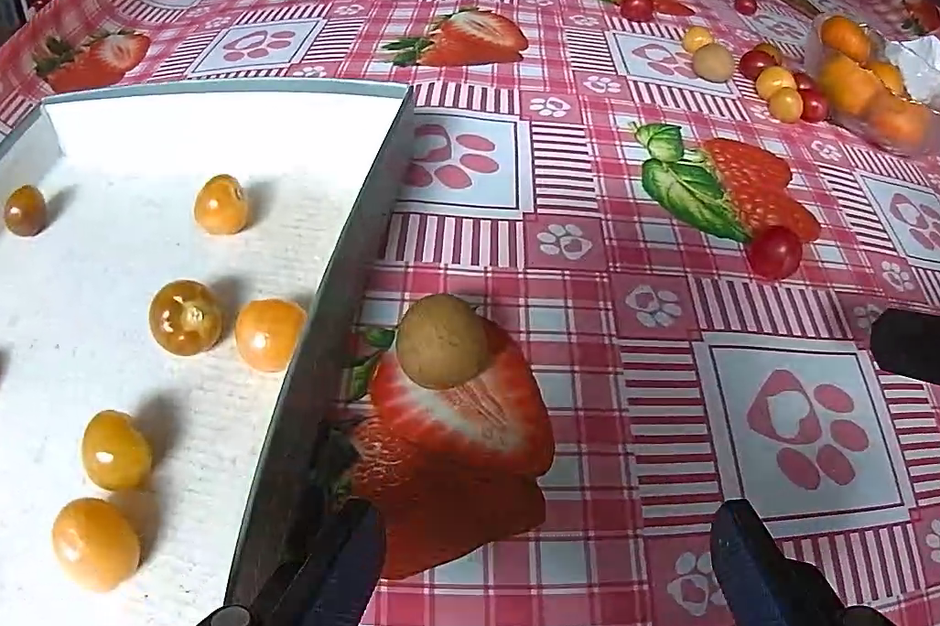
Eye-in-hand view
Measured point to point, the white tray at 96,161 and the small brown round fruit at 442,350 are 22 centimetres apart.
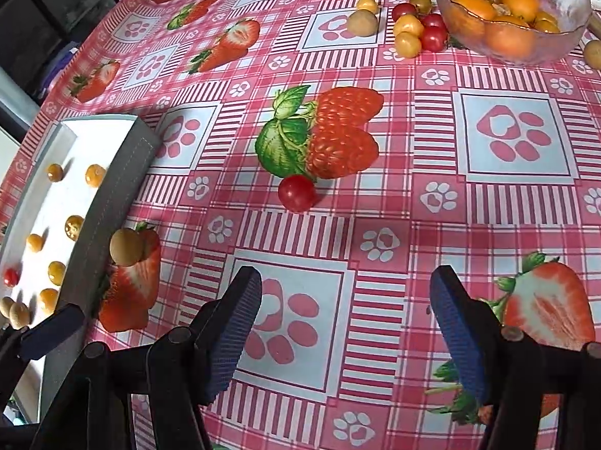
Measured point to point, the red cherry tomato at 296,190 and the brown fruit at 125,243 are 13 centimetres apart.
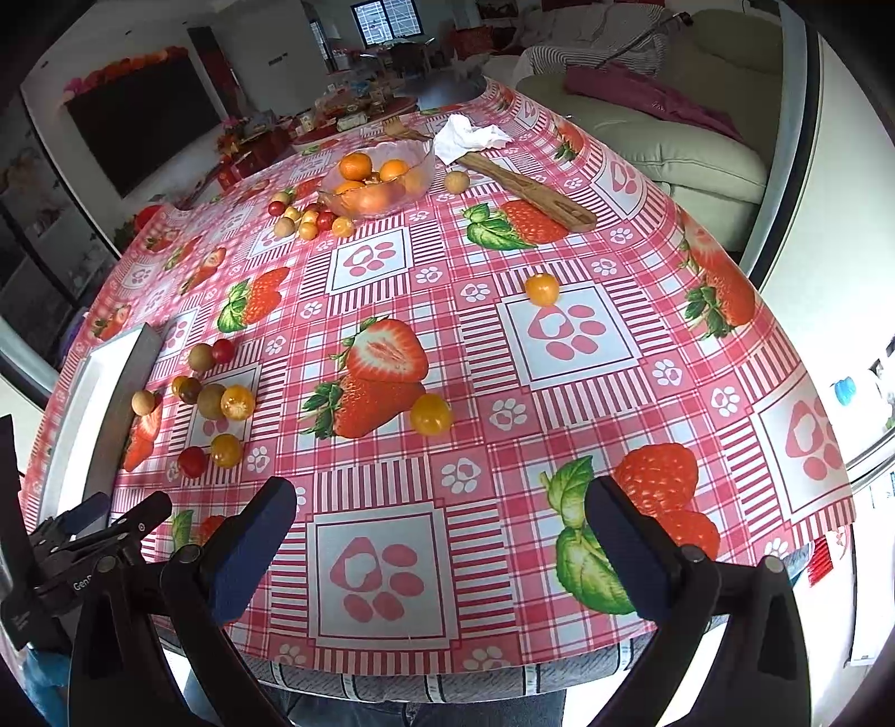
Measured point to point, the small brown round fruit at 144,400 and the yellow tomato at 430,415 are 29 centimetres apart.
